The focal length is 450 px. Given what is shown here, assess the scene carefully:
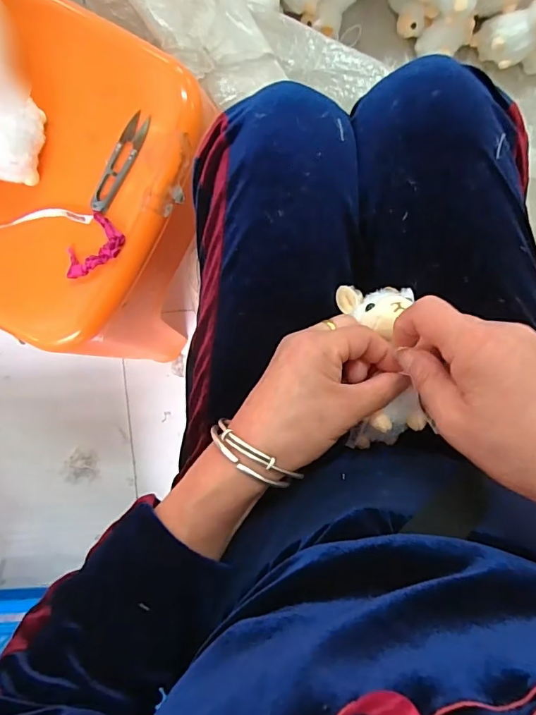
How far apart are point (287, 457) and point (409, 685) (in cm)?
12.5

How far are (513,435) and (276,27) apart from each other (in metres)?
0.605

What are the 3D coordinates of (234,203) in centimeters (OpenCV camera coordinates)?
(-2.4, -10.9, 31.8)

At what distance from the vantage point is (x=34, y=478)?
2.691ft

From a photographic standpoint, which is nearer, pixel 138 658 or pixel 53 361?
pixel 138 658

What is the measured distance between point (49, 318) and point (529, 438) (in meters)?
0.441

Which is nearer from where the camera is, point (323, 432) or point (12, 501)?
point (323, 432)

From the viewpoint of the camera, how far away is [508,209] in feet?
1.011

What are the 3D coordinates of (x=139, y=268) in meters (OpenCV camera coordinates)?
(-0.132, -0.092, 0.464)

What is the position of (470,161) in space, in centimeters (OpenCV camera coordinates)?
(13.3, -12.9, 29.6)

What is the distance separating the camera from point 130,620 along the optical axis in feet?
0.924

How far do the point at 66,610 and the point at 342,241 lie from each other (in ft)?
1.014

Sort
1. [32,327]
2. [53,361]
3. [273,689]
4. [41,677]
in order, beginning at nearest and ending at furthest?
[273,689] → [41,677] → [32,327] → [53,361]

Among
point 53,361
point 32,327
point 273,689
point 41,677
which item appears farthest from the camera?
point 53,361

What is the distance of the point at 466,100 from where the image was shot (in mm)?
294

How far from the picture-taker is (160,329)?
23.96 inches

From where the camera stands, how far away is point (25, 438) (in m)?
0.818

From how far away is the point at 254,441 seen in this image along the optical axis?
0.274 metres

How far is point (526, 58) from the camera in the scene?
27.23 inches

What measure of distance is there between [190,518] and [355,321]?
0.570 ft

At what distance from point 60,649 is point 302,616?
150 millimetres

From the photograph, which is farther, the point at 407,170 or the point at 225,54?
the point at 225,54

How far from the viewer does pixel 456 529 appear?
0.283m
